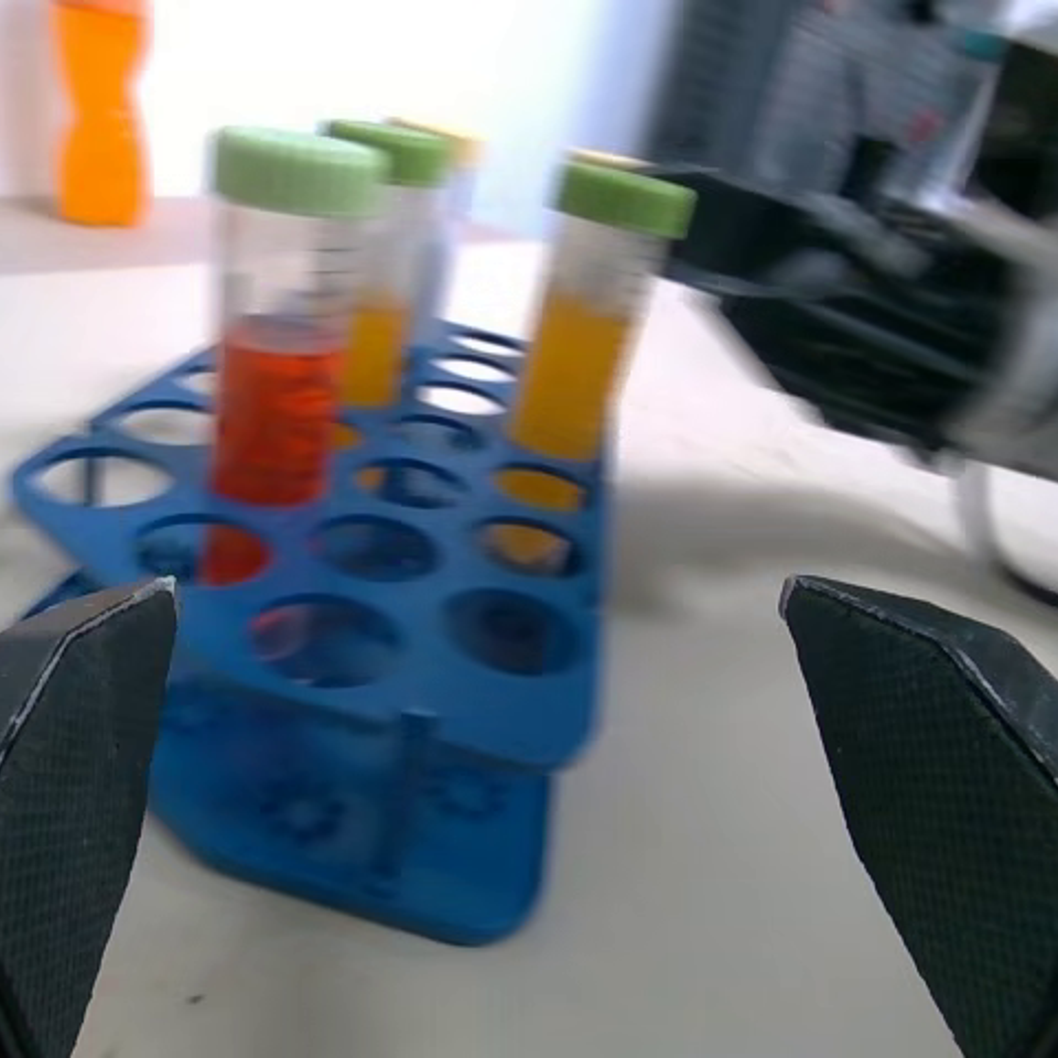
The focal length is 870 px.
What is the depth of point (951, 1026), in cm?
7.2
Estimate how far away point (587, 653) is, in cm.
16.6
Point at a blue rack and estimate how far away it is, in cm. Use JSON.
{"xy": [380, 699], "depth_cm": 14.5}
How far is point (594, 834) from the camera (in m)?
0.185
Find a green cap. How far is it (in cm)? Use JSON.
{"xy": [276, 170], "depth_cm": 15.8}
